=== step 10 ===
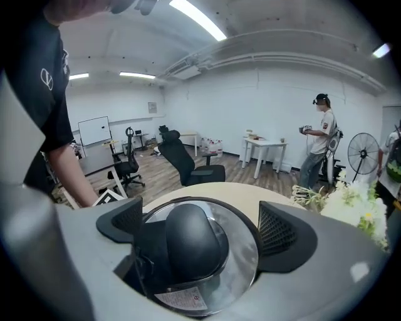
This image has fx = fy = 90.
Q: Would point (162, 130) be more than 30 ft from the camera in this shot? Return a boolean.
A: false
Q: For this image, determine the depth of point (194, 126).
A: 12.4 ft
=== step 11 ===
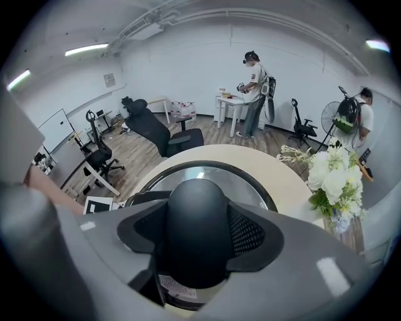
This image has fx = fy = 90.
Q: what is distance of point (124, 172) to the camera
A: 4.9 ft
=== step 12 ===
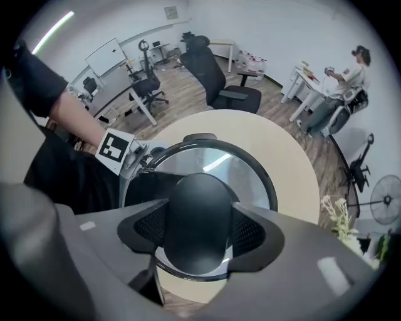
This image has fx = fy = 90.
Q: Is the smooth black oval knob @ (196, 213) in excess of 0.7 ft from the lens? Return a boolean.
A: false
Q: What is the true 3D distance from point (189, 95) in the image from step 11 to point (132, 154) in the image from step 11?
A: 7.8 ft
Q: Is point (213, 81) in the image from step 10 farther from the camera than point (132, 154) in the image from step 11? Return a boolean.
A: true
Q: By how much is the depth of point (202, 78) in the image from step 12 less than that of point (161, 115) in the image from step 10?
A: 12.7 ft
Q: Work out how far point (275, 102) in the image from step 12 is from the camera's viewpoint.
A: 4.8 ft
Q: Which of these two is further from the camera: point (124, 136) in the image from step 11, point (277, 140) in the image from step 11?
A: point (124, 136) in the image from step 11
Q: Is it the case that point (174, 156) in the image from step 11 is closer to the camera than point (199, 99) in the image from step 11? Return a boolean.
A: true
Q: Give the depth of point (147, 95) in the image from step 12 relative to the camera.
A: 4.8 ft
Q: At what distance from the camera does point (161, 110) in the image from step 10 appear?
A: 15.1 ft
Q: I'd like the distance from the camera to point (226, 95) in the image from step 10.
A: 8.5 ft
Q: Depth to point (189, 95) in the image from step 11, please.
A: 8.7 ft
